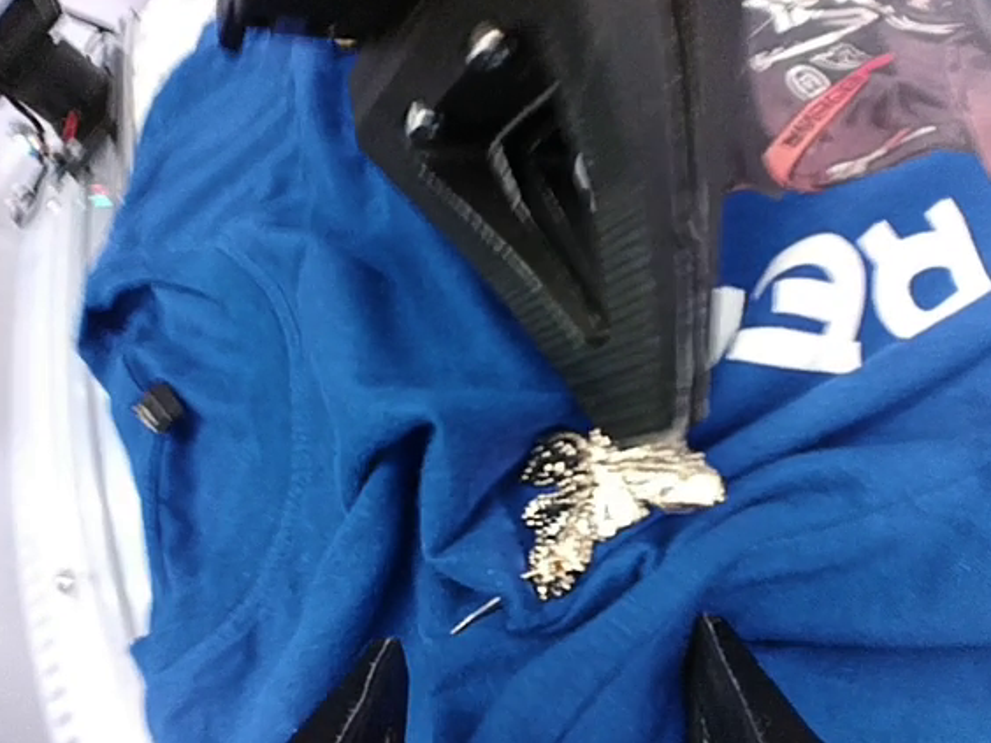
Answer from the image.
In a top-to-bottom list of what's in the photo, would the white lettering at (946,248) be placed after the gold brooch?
No.

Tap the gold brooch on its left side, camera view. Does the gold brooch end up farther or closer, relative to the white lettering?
Closer.

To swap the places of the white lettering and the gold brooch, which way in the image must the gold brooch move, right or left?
Right.

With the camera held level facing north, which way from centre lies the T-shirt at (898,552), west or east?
East.

